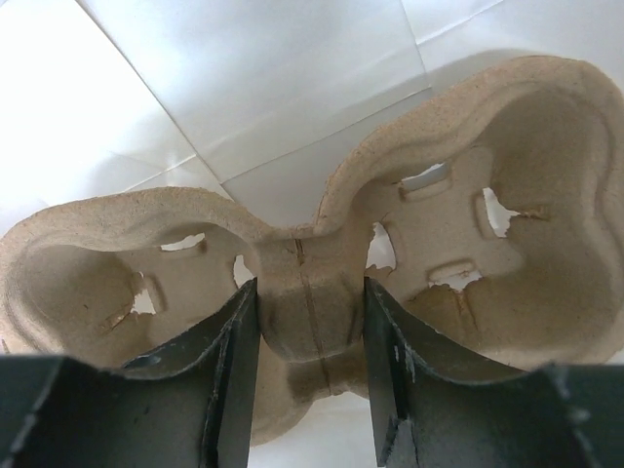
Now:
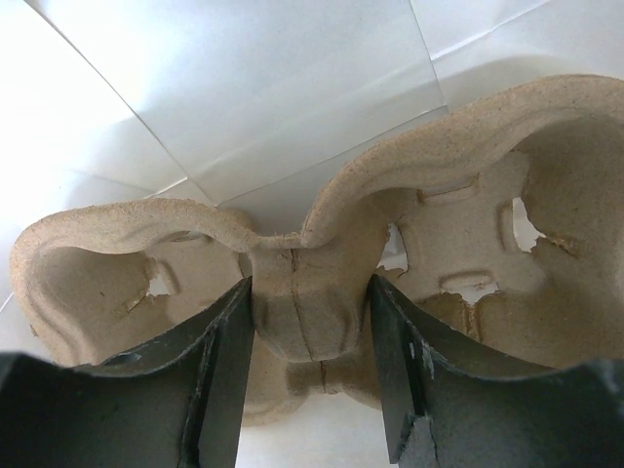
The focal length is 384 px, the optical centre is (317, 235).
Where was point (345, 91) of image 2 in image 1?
[341, 73]
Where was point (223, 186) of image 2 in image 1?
[229, 163]
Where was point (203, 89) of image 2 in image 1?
[214, 70]
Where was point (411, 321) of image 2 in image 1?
on the gripper
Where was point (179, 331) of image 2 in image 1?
on the gripper
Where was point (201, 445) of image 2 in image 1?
on the gripper
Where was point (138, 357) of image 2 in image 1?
on the gripper
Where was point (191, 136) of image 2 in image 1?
[202, 115]
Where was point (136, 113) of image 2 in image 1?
[152, 92]
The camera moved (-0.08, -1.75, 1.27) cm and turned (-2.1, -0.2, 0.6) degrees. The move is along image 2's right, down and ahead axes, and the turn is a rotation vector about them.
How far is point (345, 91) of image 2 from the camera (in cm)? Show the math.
Same point in image 1: (341, 73)
Lens distortion: small
With the camera's turn undone = (341, 73) rotated by (2.1, 0.2, -0.6) degrees = (341, 56)
Shift in y = 56 − 91 = -35 px
Pixels from centre = 56 − 235 = -179 px
Depth = (focal length × move down − pixels from centre × move ahead) ÷ shift = (384 × (-1.75) − (-179) × 1.27) ÷ (-35) = (-672 − (-227.33)) ÷ (-35) = -444.67 ÷ (-35) = 12.7 cm
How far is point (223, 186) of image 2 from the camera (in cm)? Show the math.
Same point in image 1: (229, 163)
Lens distortion: small
With the camera's turn undone = (229, 163) rotated by (2.1, 0.2, -0.6) degrees = (229, 149)
Shift in y = 149 − 186 = -37 px
Pixels from centre = 149 − 235 = -86 px
Depth = (focal length × move down − pixels from centre × move ahead) ÷ shift = (384 × (-1.75) − (-86) × 1.27) ÷ (-37) = (-672 − (-109.22)) ÷ (-37) = -562.78 ÷ (-37) = 15.2 cm
